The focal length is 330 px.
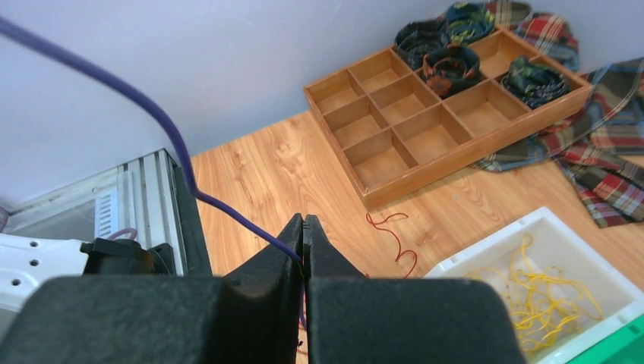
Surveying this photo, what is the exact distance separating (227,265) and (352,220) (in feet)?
0.61

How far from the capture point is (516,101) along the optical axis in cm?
45.5

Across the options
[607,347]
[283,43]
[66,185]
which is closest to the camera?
[607,347]

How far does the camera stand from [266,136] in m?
0.60

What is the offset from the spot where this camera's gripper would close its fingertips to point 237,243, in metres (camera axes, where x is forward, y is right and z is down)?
(0.326, -0.113, 0.073)

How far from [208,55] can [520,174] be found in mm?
511

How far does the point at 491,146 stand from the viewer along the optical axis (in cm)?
45.9

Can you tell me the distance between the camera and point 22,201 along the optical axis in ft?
1.90

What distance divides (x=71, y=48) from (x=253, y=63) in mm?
255

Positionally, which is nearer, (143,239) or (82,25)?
(82,25)

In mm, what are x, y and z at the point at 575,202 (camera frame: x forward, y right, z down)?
(436, 345, 30)

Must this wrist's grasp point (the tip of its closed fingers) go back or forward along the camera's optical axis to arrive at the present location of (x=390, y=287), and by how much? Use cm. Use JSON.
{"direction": "back", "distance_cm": 11.6}

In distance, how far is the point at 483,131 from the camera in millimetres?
495

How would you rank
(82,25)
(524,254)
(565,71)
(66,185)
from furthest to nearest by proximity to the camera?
(66,185) > (565,71) > (82,25) > (524,254)

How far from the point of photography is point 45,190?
0.58 metres

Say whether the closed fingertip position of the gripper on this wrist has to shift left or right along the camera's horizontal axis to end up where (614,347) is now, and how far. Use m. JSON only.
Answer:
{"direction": "right", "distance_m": 0.254}

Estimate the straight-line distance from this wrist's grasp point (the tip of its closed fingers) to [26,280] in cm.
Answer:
27.3

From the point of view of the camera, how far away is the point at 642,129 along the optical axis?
1.562 ft

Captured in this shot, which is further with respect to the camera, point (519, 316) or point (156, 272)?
point (156, 272)

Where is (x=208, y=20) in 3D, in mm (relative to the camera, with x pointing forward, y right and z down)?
(483, -165, -239)

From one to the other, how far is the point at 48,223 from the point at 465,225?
0.67 meters

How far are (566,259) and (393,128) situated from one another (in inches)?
10.34

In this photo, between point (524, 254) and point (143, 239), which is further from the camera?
point (143, 239)

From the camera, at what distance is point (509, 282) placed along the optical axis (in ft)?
1.26

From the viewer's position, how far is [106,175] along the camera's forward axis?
592 mm

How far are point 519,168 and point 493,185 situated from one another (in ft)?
0.17

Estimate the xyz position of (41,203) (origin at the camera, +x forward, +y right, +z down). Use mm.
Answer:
(574, -493, 42)
